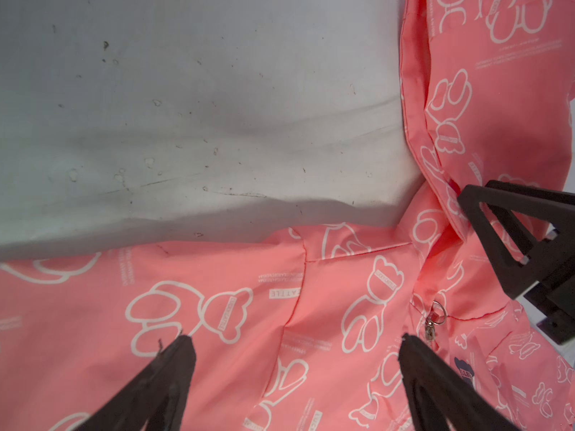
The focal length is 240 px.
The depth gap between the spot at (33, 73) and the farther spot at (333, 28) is 0.05 metres.
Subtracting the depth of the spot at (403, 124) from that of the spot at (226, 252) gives -0.06 metres.
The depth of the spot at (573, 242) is 0.15 metres.
